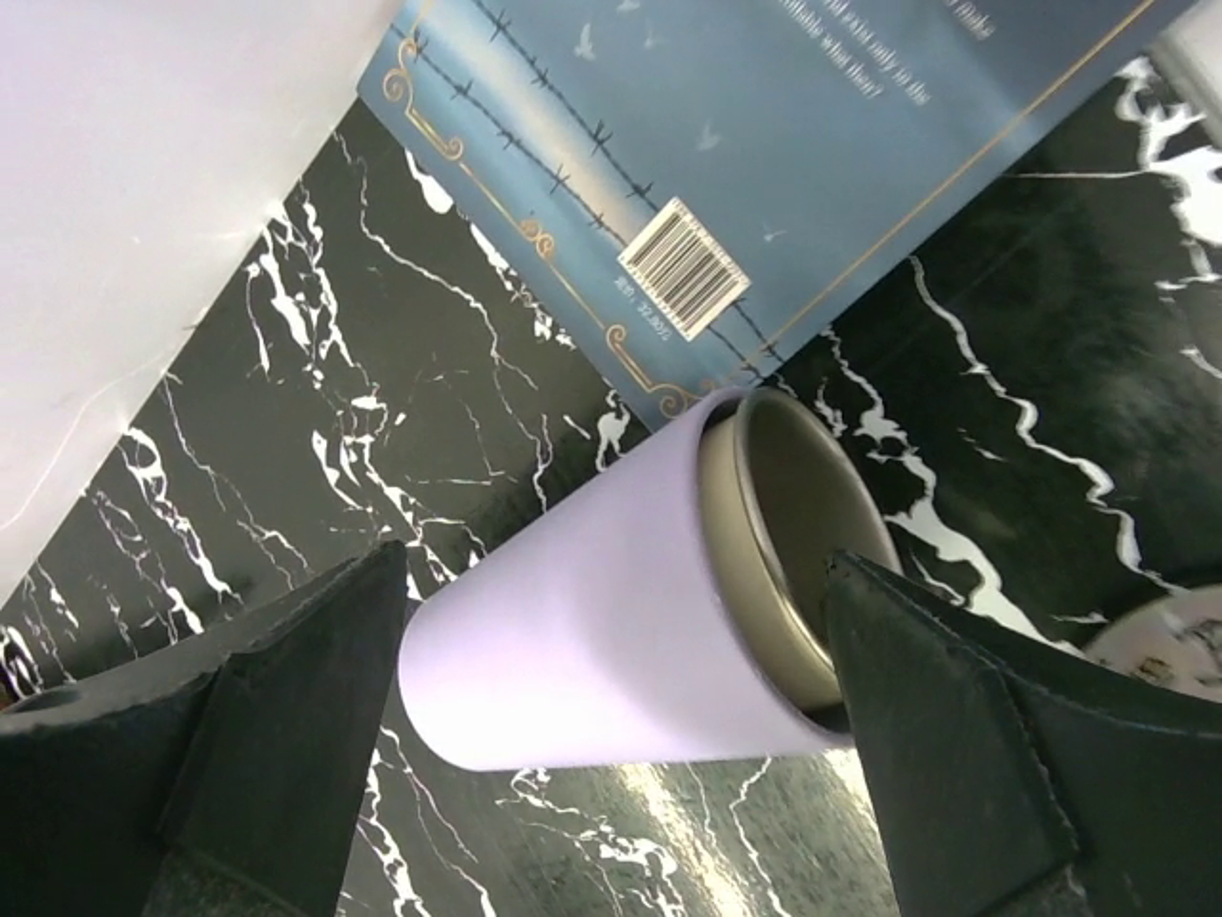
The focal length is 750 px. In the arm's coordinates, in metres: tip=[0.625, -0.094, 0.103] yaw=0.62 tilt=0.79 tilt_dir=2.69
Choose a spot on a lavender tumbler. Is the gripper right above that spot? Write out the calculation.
Lavender tumbler: at (642, 625)
Going straight down, the gripper lands at: (628, 551)
Gap right in the image ≈ 0.004 m
Gap up in the image ≈ -0.015 m
Image right, in the arm's axes = (cos(yaw), sin(yaw)) = (cos(0.62), sin(0.62)) = (0.814, 0.581)
Image up, in the arm's axes = (-sin(yaw), cos(yaw)) = (-0.581, 0.814)
Move = gap right · image right + gap up · image up = 0.004 · (0.814, 0.581) + (-0.015) · (-0.581, 0.814) = (0.012, -0.010) m
New position = tip + move = (0.625, -0.094) + (0.012, -0.010) = (0.637, -0.104) m
Distance to move = √(0.012² + (-0.010)²) = 0.016 m
Lined up (within 0.02 m)? 0.016 < 0.02, so yes
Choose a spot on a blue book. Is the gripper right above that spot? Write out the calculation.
Blue book: at (697, 172)
Going straight down, the gripper lands at: (628, 551)
Gap right in the image ≈ -0.005 m (measured parallel to the ground, though from here the point appears right of the landing spot)
Gap up in the image ≈ 0.084 m
Image right, in the arm's axes = (cos(yaw), sin(yaw)) = (cos(0.62), sin(0.62)) = (0.814, 0.581)
Image up, in the arm's axes = (-sin(yaw), cos(yaw)) = (-0.581, 0.814)
Move = gap right · image right + gap up · image up = -0.005 · (0.814, 0.581) + 0.084 · (-0.581, 0.814) = (-0.053, 0.065) m
New position = tip + move = (0.625, -0.094) + (-0.053, 0.065) = (0.572, -0.029) m
Distance to move = √((-0.053)² + 0.065²) = 0.084 m
Lined up (within 0.02 m)? 0.084 ≥ 0.02, so no
